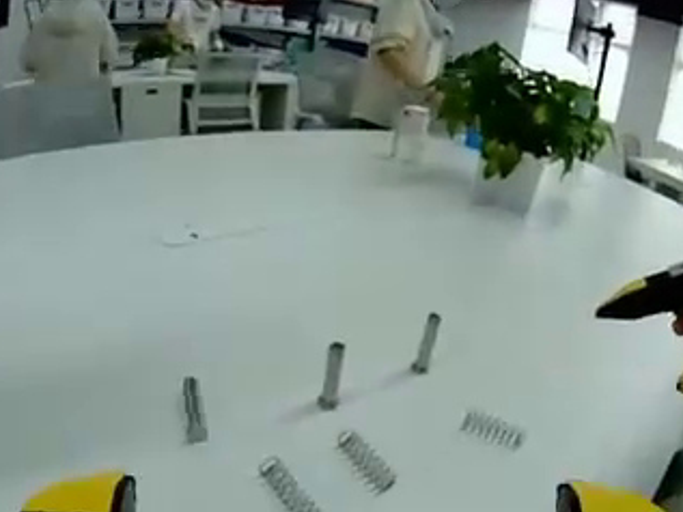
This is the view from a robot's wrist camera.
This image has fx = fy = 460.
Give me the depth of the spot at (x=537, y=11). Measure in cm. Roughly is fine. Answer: 540 cm
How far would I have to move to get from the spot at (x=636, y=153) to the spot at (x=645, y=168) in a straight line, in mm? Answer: 315 mm
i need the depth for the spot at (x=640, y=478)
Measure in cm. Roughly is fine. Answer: 29 cm
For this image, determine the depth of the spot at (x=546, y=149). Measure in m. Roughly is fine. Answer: 0.85 m
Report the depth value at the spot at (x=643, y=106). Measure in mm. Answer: 4638 mm
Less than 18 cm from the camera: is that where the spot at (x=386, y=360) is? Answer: No
